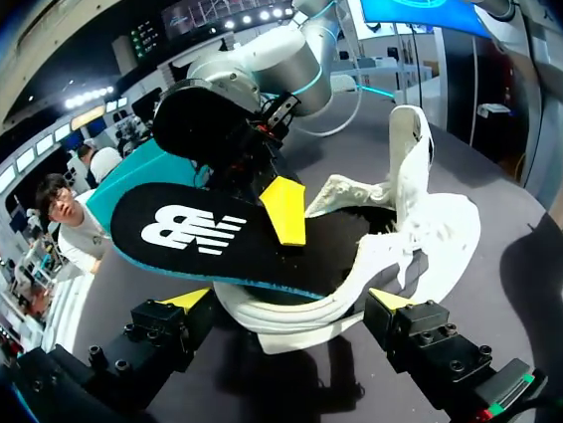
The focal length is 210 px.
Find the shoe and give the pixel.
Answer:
[423, 217]

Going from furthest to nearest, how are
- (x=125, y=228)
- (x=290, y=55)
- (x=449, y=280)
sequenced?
(x=290, y=55) → (x=449, y=280) → (x=125, y=228)

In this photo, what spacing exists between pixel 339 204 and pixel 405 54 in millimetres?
3898

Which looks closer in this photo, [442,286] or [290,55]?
[442,286]

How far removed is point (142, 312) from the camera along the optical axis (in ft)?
0.210

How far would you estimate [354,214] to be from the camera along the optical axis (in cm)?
16.7

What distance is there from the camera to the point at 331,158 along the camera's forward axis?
1.399ft

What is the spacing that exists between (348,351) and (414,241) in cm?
11.8

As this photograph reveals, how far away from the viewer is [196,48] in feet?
13.678

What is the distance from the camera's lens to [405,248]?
0.130 metres

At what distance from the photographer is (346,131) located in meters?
0.516

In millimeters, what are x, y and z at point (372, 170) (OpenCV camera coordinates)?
(167, -75, 357)

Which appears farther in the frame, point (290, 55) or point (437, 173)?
point (437, 173)

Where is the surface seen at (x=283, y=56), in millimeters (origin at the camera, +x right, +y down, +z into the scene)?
(1, -204, 222)

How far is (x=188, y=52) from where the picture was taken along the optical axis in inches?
164.74

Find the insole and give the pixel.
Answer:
[194,233]

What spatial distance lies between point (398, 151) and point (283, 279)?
0.131 m

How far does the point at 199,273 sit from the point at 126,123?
630.9 centimetres

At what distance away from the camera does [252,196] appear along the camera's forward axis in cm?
14.4
